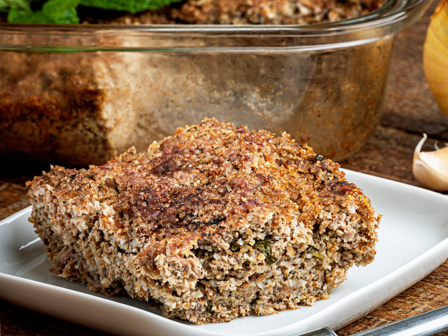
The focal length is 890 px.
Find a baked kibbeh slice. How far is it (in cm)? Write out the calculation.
Location: (206, 224)
Endpoints: (31, 218), (377, 227)
Size in the image = sqrt((377 - 31)^2 + (227 - 218)^2) = 346 px
Physical size ≈ 10.5 cm
Distance = focal length * physical size / size in the image = 890 * 10.5 / 346 = 27.0 cm
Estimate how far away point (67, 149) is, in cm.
36.2
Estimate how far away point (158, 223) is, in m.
0.26
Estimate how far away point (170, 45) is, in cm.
34.2
